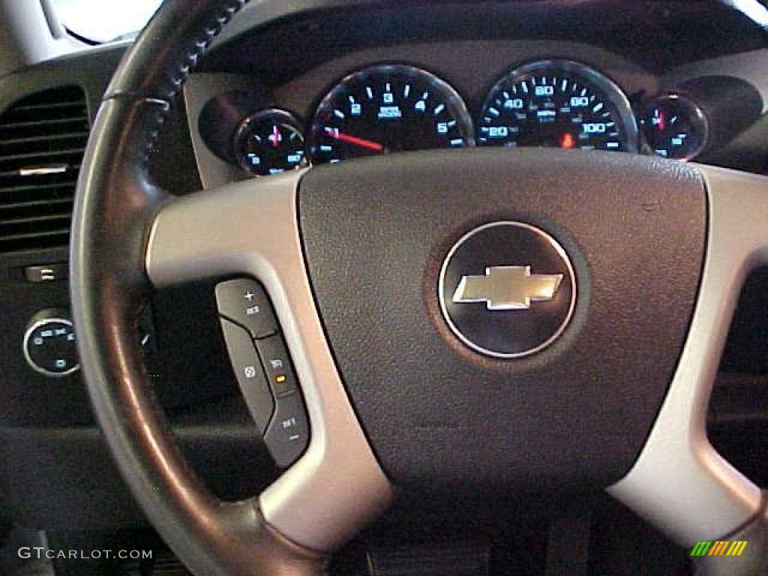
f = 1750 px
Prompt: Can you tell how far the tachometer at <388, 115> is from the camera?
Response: 107.8 cm

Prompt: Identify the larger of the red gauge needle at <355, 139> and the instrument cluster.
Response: the instrument cluster

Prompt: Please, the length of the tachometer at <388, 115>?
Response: 9.6 cm

